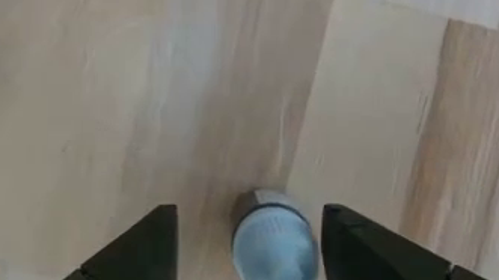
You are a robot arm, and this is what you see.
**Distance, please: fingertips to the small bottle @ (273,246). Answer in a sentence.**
The distance separating the small bottle @ (273,246) from the fingertips is 1.3 centimetres.

